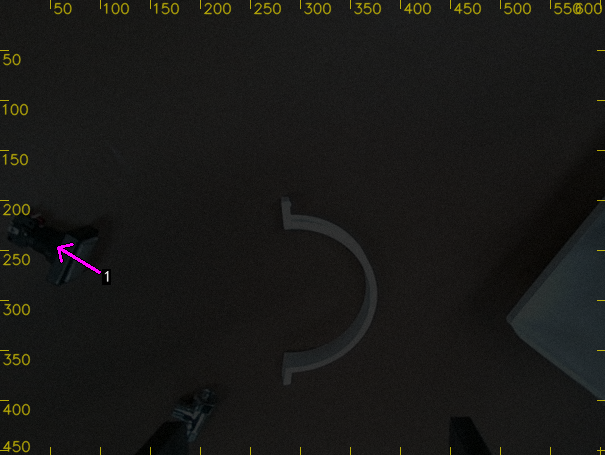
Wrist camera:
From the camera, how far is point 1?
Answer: 37.1 centimeters.
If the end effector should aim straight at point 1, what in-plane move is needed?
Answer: 23.6 centimeters to the left and 5.5 centimeters up.
